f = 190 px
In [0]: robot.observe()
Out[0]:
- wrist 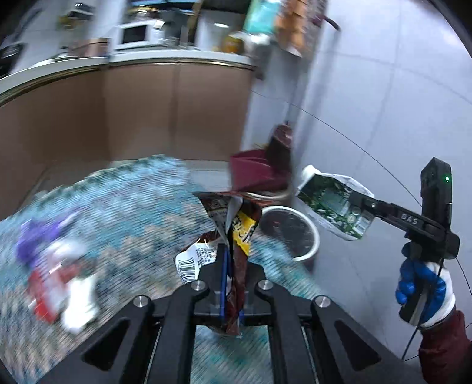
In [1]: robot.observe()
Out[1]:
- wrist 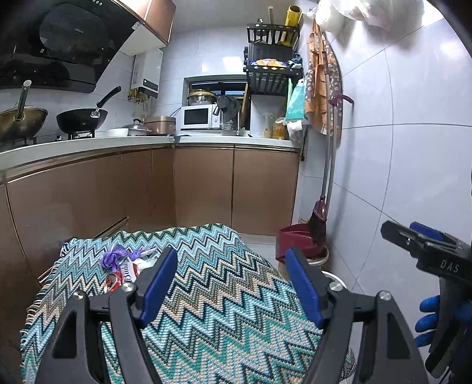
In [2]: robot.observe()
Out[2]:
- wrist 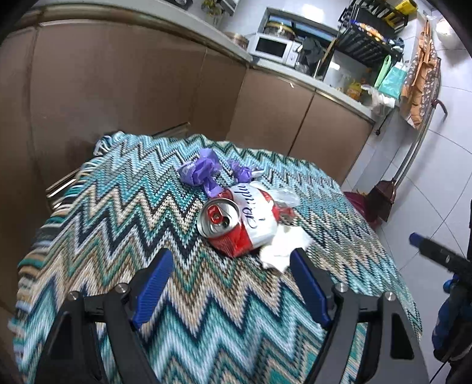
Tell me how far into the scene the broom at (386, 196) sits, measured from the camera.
63.9 cm

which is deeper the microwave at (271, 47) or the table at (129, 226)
the microwave

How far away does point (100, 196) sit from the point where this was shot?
20.0 cm

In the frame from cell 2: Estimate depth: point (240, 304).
15.9 cm

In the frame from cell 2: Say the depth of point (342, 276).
22.1 cm

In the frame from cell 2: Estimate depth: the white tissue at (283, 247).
21.7 cm

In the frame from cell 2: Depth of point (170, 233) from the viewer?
20.2 cm

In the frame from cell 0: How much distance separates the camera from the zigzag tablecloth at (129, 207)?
30.5 cm

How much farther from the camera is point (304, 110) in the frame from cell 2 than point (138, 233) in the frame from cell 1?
49.7 cm

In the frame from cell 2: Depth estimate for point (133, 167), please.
27.4 cm

